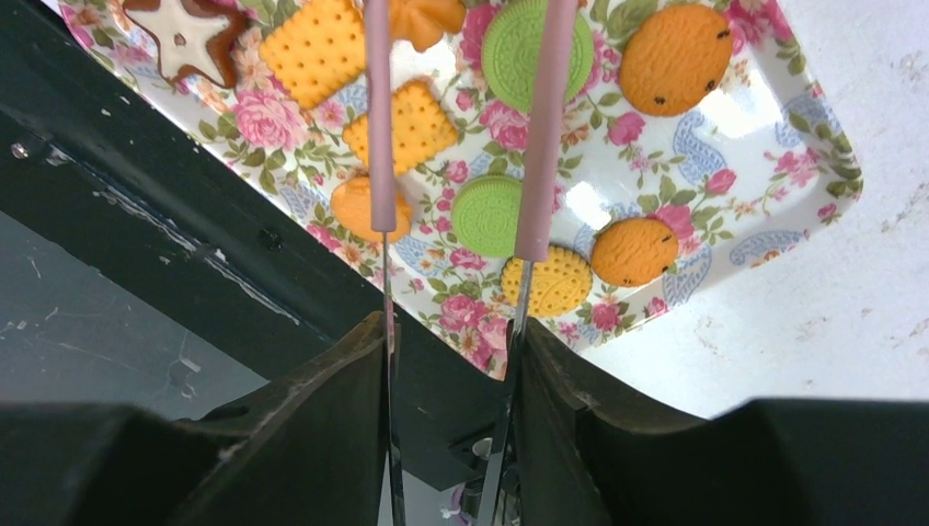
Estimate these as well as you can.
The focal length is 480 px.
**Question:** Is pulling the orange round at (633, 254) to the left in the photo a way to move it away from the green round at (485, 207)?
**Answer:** No

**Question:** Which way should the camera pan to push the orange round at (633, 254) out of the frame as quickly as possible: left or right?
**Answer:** Left

